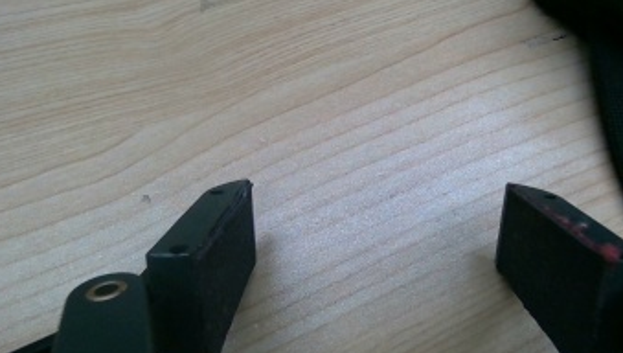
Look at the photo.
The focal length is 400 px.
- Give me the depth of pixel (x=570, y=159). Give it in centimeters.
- About 11.9 centimeters.
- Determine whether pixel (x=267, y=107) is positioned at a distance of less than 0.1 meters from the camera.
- no
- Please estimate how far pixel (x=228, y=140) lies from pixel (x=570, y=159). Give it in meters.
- Best guess: 0.108 meters.
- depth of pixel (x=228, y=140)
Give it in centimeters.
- Somewhere near 12.9 centimeters.
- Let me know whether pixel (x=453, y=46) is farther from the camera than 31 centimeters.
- no
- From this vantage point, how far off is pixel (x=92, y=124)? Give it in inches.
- Close to 5.3 inches.
